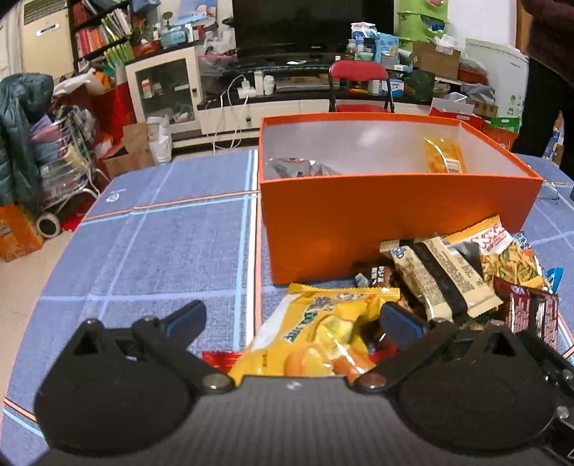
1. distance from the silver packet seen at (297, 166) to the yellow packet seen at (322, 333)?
Approximately 17.0 centimeters.
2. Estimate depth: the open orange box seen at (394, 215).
That's 19.1 centimeters.
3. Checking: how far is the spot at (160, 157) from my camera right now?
I'd say 132.2 centimeters.
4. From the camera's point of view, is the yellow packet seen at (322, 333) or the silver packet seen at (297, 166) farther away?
The silver packet, by depth.
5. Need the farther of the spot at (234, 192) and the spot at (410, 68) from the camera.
The spot at (410, 68) sits farther back.
